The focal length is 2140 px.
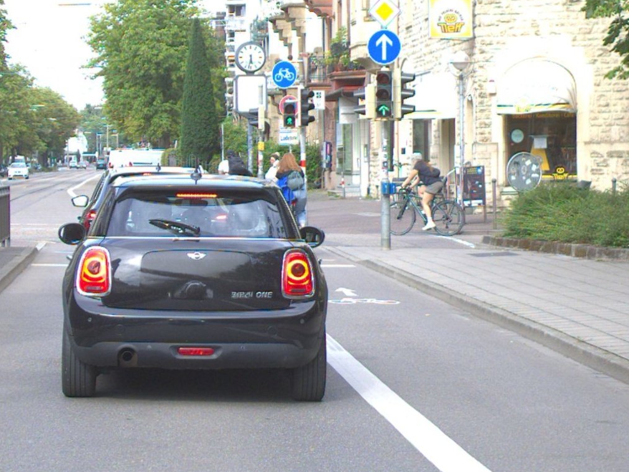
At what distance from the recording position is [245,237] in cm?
1296

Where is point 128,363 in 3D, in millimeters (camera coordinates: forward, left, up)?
(12849, 1124, -760)

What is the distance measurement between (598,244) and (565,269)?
274 cm

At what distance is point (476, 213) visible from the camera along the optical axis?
153ft

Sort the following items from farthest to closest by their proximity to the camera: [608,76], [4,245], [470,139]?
[470,139] → [608,76] → [4,245]

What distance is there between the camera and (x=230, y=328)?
12773 millimetres

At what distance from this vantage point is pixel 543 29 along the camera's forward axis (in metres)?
49.0

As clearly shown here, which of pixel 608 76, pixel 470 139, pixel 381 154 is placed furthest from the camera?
pixel 381 154

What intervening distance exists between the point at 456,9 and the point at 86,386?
37112 mm

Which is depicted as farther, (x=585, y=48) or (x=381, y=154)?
(x=381, y=154)

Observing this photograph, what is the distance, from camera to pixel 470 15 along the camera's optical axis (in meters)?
49.4

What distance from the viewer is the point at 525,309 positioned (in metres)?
21.0

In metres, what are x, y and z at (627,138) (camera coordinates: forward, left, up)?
(48.20, -7.03, 2.19)

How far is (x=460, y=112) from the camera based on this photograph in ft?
174

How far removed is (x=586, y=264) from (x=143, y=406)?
15181mm

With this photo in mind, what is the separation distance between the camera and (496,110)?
162ft

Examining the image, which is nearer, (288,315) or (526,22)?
(288,315)

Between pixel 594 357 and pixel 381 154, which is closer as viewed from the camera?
pixel 594 357

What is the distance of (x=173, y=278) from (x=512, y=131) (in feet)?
121

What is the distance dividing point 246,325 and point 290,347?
313 mm

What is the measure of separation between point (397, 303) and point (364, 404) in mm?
9504

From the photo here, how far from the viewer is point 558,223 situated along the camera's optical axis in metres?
32.9

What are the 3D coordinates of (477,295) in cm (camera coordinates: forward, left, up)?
(2353, -179, -65)
